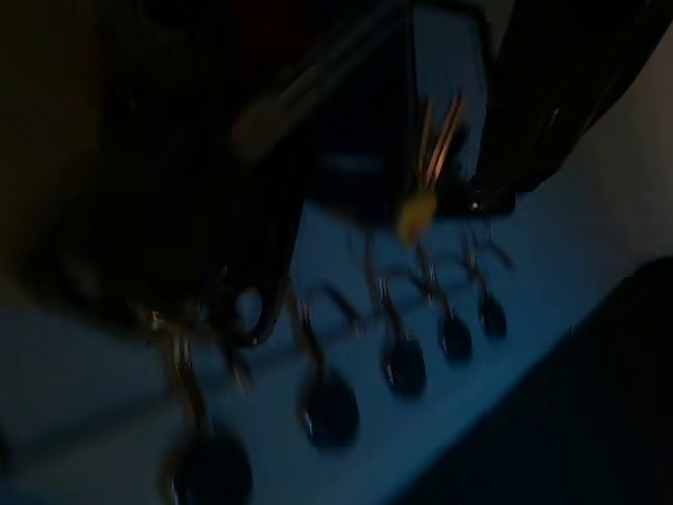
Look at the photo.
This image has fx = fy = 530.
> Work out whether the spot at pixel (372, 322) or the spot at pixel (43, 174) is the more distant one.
Farther: the spot at pixel (372, 322)
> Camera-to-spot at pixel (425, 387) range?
Close to 19.1 cm.
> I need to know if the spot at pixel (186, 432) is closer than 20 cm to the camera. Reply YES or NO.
YES
